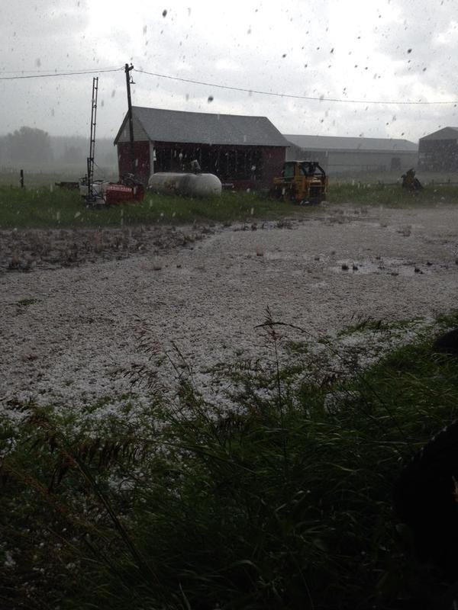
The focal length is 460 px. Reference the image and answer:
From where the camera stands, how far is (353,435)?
262cm

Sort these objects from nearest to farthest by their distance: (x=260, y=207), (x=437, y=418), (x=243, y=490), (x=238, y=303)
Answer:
(x=243, y=490) < (x=437, y=418) < (x=238, y=303) < (x=260, y=207)

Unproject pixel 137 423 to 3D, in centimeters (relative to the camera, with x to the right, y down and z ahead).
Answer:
(-76, 99, 382)

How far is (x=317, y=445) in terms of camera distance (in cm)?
234

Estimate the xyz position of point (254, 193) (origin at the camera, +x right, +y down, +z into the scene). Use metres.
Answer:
(1.34, -5.86, 24.00)

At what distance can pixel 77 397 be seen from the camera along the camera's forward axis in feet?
14.1

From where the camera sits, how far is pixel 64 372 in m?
4.79

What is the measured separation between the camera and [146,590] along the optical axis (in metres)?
1.98

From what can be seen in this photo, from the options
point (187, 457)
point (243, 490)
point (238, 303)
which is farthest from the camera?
point (238, 303)

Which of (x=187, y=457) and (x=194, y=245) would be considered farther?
(x=194, y=245)

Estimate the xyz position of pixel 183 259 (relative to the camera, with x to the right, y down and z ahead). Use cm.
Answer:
(-103, -103, 1033)

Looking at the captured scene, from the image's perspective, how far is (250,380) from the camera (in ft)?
14.8

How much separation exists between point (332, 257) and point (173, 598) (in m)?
9.54

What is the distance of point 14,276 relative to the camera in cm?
879

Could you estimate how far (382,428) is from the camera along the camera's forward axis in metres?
2.63

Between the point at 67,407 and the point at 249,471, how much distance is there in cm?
252

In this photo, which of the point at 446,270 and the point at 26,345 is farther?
the point at 446,270

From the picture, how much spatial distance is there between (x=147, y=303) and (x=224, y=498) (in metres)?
5.00

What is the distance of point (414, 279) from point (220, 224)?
9013 millimetres

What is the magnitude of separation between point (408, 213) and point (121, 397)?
18711 millimetres

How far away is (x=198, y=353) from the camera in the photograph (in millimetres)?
5176

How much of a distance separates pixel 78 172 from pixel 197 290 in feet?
227

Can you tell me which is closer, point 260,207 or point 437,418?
point 437,418
